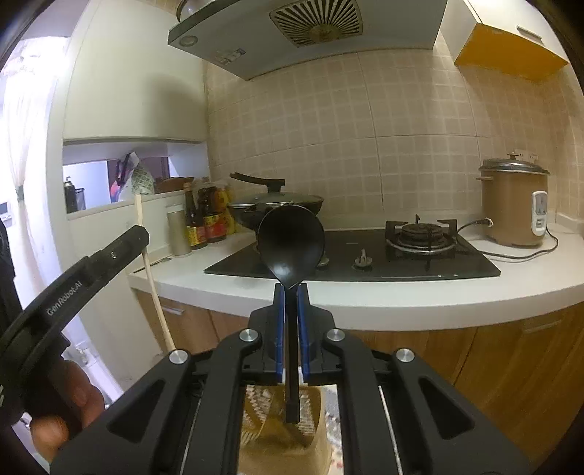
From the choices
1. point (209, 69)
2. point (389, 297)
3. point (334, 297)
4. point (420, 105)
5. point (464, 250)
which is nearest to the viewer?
point (389, 297)

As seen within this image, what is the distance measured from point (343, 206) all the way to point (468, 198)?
21.09 inches

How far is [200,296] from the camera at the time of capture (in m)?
0.477

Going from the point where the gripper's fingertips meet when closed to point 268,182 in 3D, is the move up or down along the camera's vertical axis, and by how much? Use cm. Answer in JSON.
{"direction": "up", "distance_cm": 20.6}

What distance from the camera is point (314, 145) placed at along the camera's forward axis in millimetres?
868

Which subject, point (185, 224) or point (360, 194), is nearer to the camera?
point (185, 224)

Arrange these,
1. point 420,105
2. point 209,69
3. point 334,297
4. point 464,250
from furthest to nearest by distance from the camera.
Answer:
point 209,69 → point 420,105 → point 464,250 → point 334,297

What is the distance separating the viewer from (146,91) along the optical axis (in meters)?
0.643

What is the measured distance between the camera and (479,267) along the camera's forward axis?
0.347 meters

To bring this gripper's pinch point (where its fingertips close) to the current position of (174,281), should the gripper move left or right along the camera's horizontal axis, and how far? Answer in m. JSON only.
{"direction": "left", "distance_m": 0.311}

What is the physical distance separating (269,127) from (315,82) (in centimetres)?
29.0

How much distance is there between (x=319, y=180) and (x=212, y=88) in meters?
0.781

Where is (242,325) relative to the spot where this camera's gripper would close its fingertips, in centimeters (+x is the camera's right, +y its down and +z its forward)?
(-11.0, 16.1, 34.0)

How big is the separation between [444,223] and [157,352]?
43.97 inches

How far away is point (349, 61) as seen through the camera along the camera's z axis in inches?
27.56

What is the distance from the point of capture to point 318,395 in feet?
0.492

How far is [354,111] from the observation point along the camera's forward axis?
0.767 m

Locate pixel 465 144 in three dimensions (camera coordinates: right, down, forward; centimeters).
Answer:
(68.0, -36.3, 62.4)

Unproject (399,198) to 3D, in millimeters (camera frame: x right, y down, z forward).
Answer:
(422, -152, 795)

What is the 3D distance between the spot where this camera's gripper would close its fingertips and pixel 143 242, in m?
0.117

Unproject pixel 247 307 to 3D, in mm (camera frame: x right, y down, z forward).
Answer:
(-87, 139, 425)

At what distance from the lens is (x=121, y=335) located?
1.879 feet

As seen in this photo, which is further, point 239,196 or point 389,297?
point 239,196

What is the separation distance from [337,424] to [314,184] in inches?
32.96

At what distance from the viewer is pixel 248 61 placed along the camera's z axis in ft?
2.372

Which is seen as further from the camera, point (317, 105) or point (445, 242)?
point (317, 105)

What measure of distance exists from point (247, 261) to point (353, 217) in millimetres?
483
